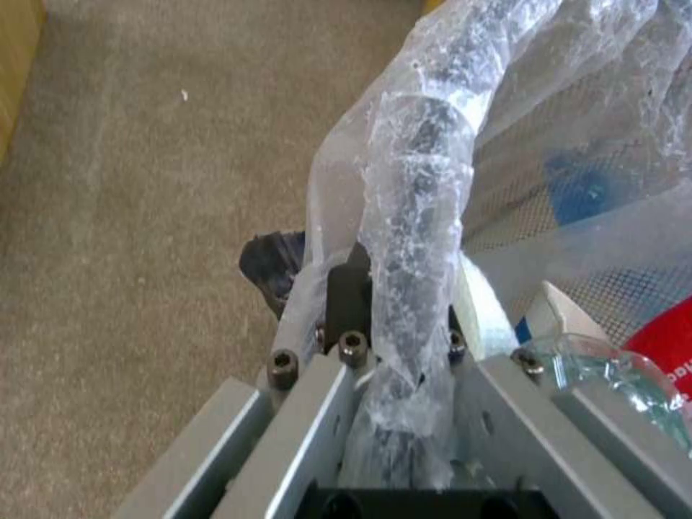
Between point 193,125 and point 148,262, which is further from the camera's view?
point 193,125

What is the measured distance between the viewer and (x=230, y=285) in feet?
1.39

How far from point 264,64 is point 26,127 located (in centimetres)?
35.0

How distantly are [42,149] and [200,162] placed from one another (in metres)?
0.18

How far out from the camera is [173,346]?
14.75 inches

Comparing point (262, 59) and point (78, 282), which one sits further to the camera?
point (262, 59)

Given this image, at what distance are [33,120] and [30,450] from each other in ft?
1.03

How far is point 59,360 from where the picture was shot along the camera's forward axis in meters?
0.34

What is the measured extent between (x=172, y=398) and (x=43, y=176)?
262 millimetres

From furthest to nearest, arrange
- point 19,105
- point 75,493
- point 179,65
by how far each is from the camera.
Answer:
point 179,65 → point 19,105 → point 75,493

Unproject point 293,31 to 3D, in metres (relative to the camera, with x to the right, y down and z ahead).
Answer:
(-0.103, -0.347, 0.704)

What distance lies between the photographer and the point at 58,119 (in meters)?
0.45

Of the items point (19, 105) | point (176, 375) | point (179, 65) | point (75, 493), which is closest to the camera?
point (75, 493)

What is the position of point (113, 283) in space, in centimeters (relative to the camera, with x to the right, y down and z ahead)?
(-25.4, 1.8, 38.4)

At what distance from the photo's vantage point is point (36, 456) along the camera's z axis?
11.87 inches

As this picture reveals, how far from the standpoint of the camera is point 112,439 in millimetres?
323

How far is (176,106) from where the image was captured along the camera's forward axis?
525mm

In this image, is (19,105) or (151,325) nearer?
(151,325)

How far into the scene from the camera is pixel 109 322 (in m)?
0.36

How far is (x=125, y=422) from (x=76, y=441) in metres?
0.04

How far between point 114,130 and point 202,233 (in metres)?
0.17

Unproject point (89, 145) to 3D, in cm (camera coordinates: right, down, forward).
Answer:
(-32.8, -11.2, 44.9)

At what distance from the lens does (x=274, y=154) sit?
1.781ft
